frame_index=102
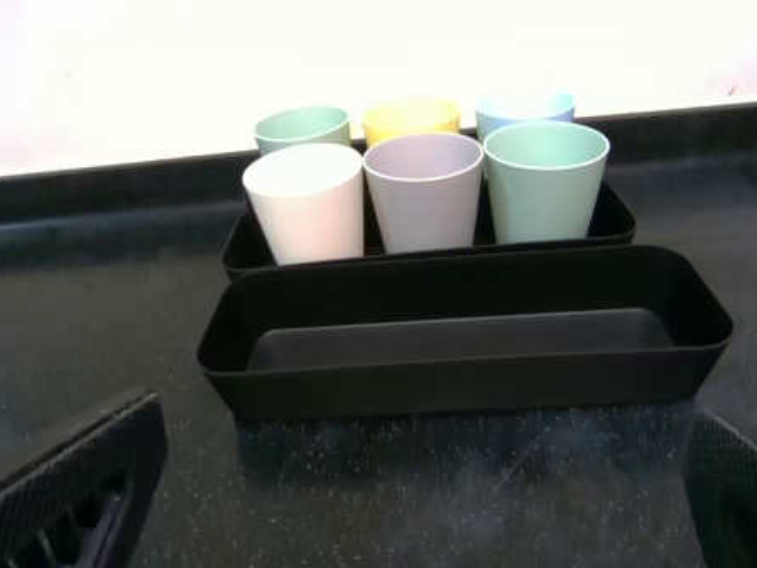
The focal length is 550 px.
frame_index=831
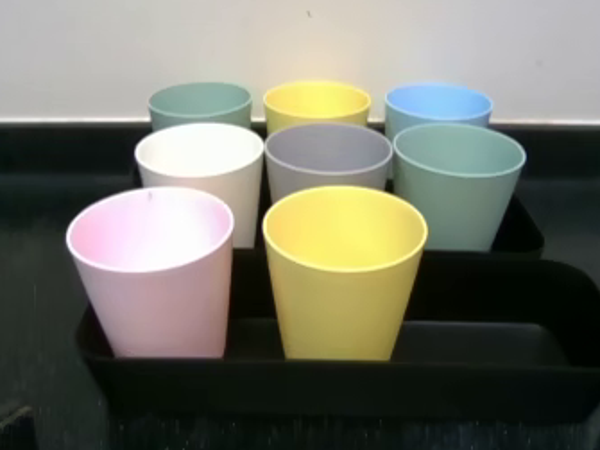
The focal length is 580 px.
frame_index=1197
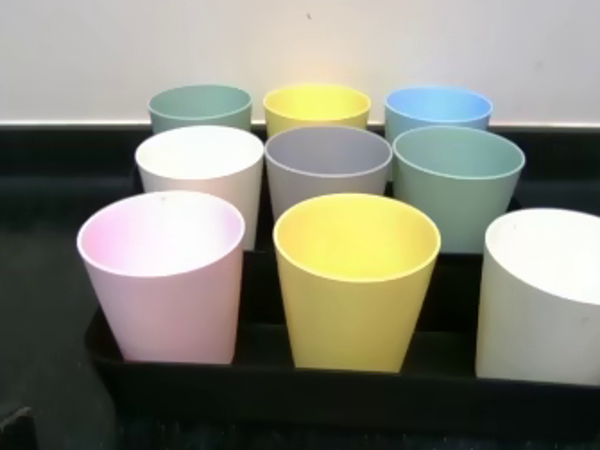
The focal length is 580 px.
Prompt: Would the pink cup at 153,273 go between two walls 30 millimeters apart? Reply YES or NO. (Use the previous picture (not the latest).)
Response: NO

